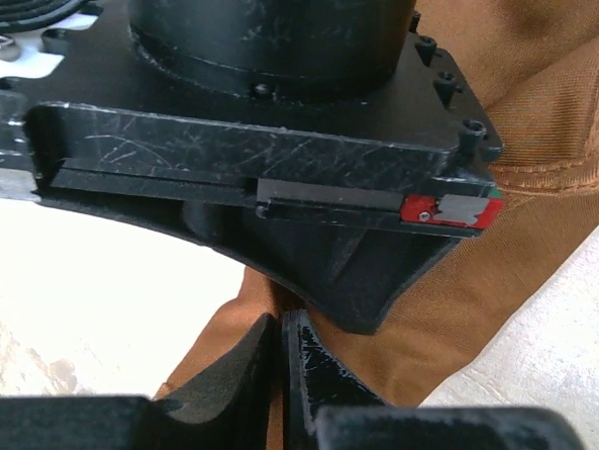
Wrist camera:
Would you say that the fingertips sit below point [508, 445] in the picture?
No.
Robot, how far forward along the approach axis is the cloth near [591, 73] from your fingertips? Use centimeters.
1.4 centimeters.
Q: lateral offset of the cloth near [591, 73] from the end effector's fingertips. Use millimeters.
73 millimeters right.
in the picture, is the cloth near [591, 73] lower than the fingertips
No.
